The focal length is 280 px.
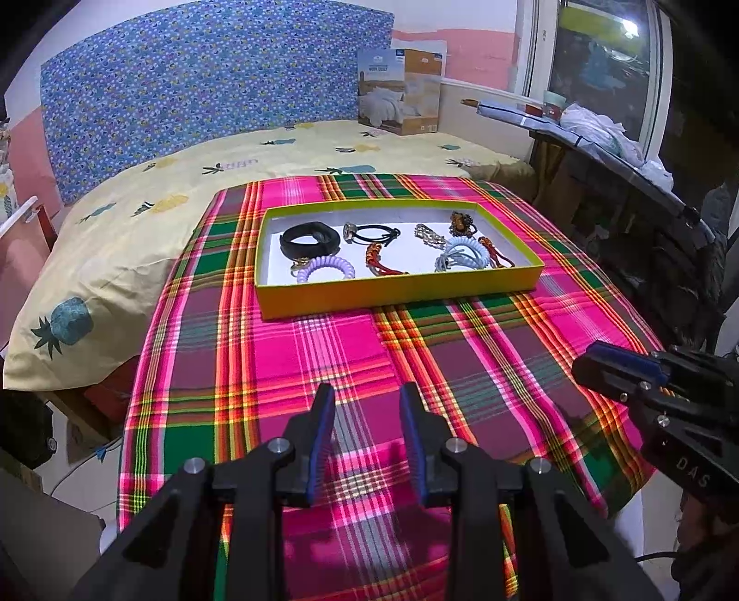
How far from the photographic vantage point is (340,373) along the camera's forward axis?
0.624 feet

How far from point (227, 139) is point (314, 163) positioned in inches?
25.91

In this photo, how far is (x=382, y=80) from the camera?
112.2 cm

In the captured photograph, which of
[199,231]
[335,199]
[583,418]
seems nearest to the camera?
[583,418]

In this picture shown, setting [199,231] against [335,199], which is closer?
[199,231]

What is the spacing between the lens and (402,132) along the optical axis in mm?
1260

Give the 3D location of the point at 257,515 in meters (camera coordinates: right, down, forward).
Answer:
(-0.025, 0.046, 0.050)

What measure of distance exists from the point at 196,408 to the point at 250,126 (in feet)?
4.851

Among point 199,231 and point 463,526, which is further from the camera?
point 199,231

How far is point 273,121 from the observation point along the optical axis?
3.833 ft

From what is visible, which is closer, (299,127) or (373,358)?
(373,358)

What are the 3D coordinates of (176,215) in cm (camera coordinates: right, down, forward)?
(-42.9, -23.1, 50.9)

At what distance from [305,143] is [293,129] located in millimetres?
318

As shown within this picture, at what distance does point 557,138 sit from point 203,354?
2.545 feet

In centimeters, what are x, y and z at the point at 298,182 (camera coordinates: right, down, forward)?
(-11.5, -23.1, 43.8)

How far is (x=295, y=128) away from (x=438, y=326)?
146.6cm

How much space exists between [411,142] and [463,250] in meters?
1.135

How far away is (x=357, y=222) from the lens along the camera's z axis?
331mm

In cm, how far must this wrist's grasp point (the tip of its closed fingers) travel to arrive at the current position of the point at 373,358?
7.1

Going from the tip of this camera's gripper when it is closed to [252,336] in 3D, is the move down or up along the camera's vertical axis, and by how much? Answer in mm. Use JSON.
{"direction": "up", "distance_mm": 20}

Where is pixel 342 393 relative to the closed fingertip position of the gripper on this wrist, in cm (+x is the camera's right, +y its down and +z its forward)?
(-1.5, 1.4, 4.9)

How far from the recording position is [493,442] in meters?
0.156

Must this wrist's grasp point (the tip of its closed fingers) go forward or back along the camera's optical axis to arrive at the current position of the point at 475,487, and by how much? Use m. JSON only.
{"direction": "back", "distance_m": 0.072}

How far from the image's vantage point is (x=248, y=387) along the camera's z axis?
17.6cm

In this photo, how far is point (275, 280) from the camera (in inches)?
9.92

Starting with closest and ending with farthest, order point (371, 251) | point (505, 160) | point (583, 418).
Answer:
point (583, 418), point (371, 251), point (505, 160)

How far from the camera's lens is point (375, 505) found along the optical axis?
0.421 feet
